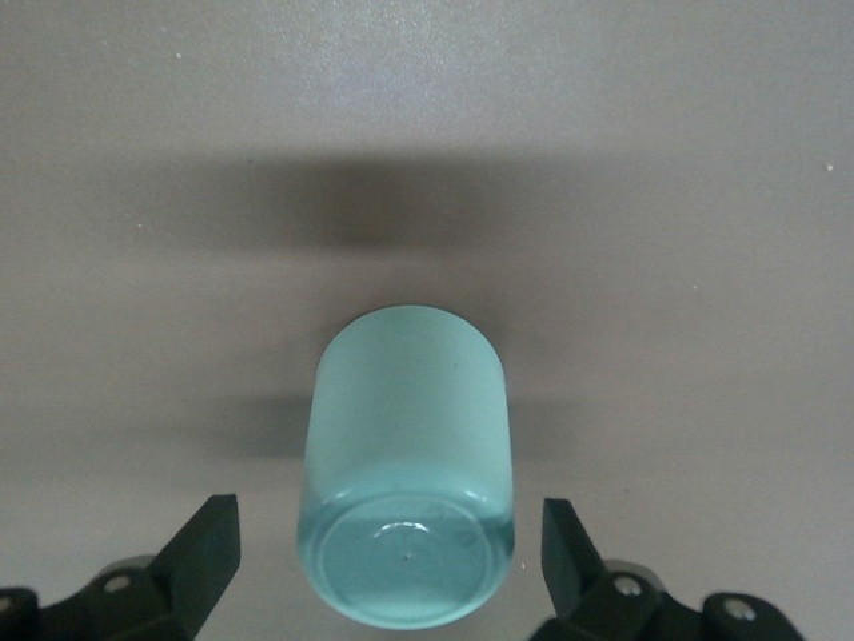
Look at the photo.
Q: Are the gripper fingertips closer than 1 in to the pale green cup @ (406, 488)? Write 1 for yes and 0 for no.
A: 0
